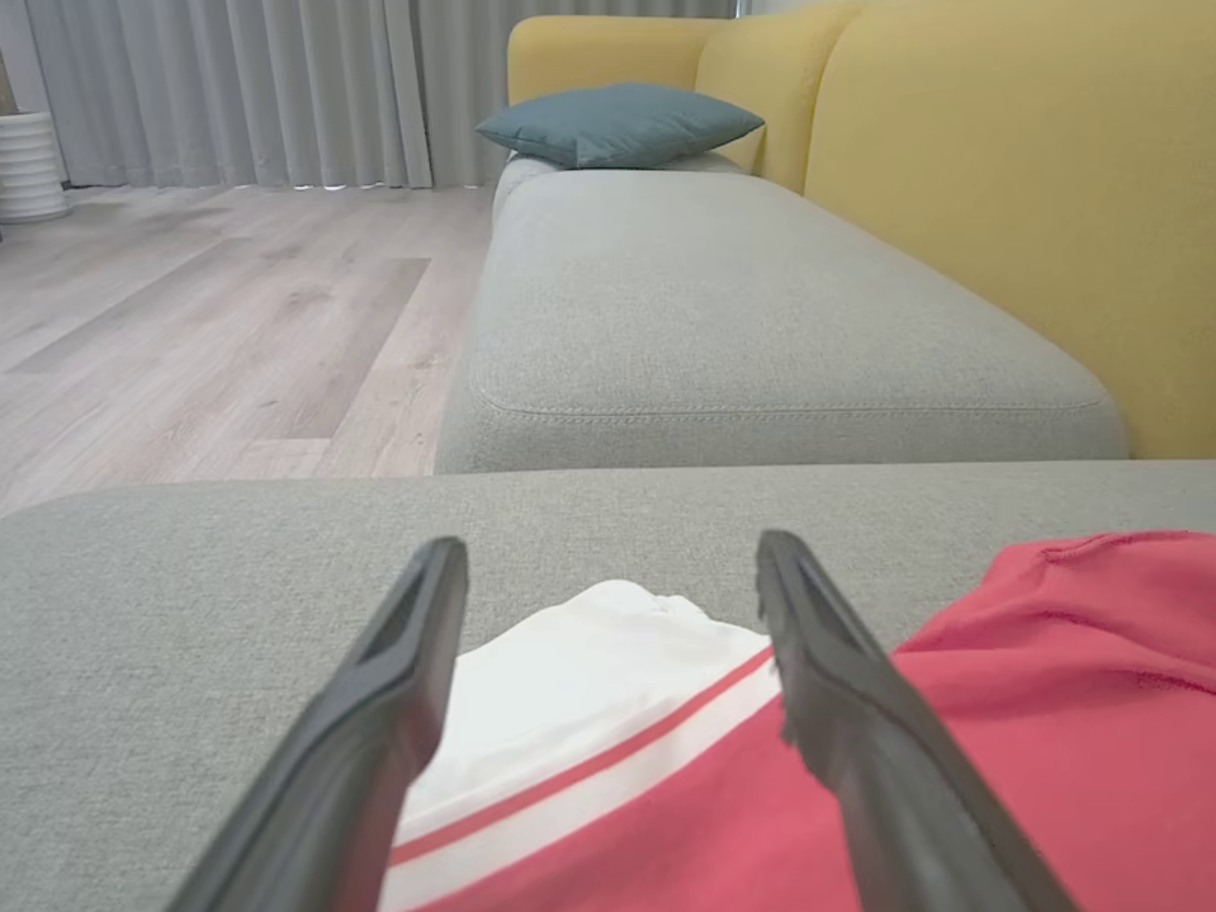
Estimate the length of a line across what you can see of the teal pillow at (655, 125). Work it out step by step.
True span ≈ 64.3 cm
Edge pixels: (479, 125), (760, 125)
Apparent span = 760 - 479 = 281 px
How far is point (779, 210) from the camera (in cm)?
111.3
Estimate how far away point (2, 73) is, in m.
2.52
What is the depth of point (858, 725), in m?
0.08
